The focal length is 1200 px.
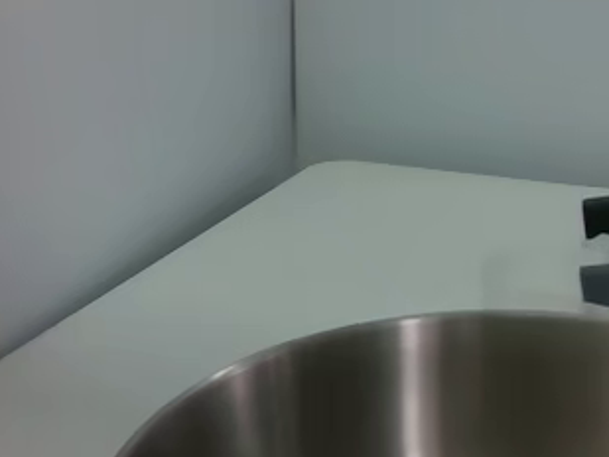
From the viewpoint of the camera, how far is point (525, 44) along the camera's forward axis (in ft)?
2.638

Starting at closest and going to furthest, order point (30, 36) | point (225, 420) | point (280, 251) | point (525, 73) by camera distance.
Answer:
point (225, 420)
point (30, 36)
point (280, 251)
point (525, 73)

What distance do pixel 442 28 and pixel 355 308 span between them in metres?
0.288

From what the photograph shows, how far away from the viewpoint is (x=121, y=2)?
2.113 feet

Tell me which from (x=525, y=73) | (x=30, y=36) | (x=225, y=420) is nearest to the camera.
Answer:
(x=225, y=420)

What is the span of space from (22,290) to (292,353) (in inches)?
11.04

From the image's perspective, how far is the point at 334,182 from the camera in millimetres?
809

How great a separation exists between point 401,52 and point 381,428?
0.524 m

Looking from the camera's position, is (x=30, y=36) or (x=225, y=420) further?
(x=30, y=36)

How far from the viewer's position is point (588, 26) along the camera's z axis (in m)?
0.783

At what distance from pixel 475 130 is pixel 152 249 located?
0.259 meters

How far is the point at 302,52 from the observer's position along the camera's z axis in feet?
2.878

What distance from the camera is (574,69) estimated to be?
795mm

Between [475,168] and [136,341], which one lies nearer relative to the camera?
[136,341]

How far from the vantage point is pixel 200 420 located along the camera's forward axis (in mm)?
318

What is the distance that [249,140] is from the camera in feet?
2.703

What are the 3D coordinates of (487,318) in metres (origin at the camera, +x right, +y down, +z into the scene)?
(0.055, 0.027, 0.361)

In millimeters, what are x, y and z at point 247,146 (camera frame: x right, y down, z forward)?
(-39, -56, 822)

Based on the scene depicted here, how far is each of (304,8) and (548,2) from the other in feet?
0.575

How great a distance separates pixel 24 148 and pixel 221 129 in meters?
0.221

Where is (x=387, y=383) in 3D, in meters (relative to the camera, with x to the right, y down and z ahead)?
(0.025, 0.046, 0.357)

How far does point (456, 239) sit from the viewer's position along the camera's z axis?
697 mm

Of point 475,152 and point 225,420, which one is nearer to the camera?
point 225,420
